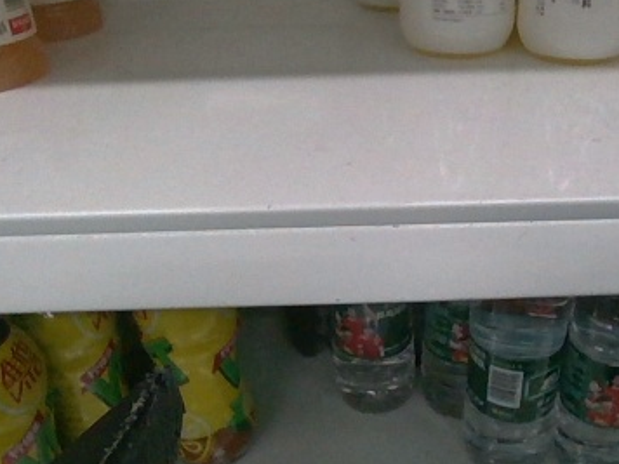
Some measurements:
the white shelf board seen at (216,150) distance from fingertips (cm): 21.5
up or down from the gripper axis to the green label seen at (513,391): down
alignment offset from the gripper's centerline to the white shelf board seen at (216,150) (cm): 8.3 to the left / 4.3 down
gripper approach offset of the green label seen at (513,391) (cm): 26.7
